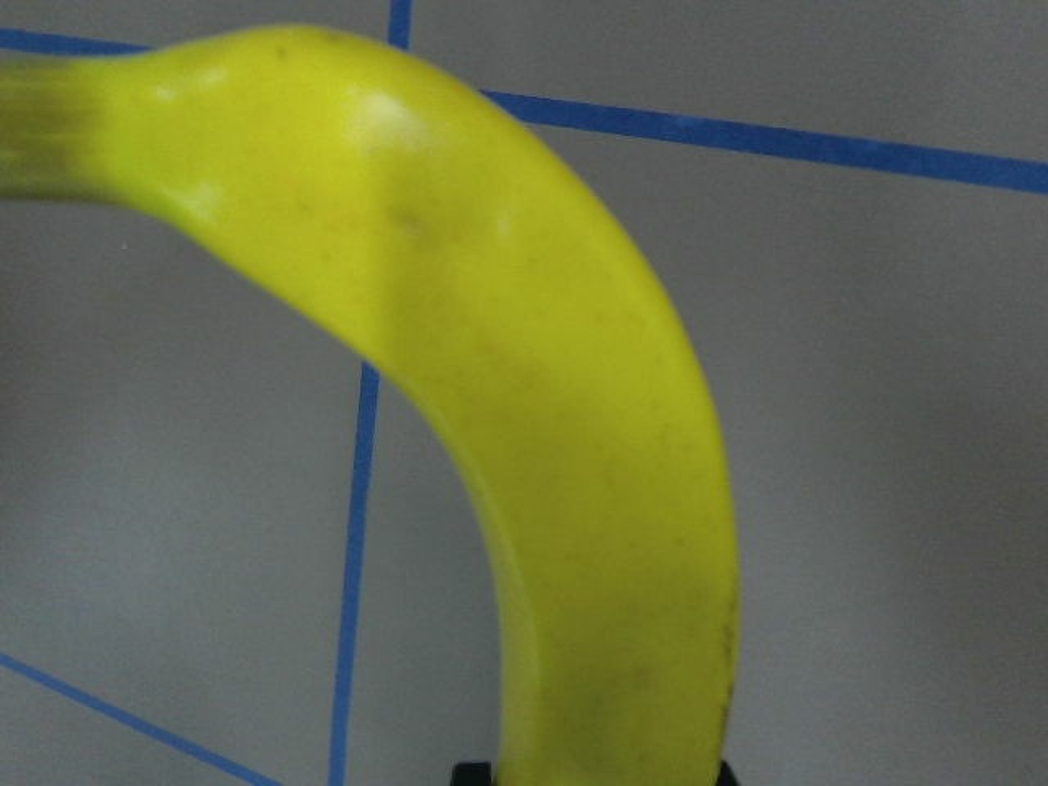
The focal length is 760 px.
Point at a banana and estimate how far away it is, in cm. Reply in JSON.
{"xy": [362, 184], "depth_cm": 8.3}
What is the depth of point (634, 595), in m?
0.09
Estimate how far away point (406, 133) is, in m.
0.08
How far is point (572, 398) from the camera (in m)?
0.09
